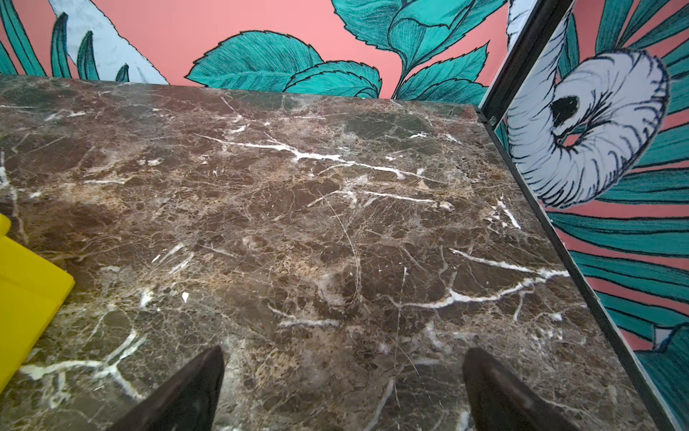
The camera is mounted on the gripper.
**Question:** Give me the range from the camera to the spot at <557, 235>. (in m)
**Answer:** Approximately 0.321 m.

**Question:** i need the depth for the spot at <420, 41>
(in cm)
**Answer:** That's 37.0 cm.

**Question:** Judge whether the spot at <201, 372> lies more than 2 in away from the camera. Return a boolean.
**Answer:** true

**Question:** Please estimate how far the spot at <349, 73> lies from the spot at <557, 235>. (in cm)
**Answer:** Just about 37.7 cm.

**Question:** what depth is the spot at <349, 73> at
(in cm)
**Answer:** It's roughly 40.0 cm from the lens.

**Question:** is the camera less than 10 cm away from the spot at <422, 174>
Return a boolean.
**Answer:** false

